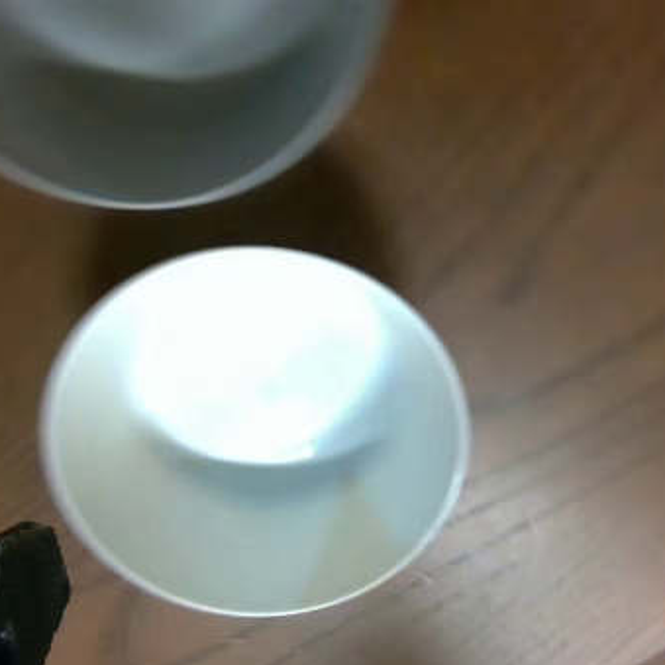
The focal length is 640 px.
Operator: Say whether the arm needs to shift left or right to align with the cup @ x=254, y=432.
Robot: left
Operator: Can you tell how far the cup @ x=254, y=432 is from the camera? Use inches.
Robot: 9.0 in
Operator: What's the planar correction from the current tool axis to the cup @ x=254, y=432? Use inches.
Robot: left by 1.5 in, down by 2.0 in
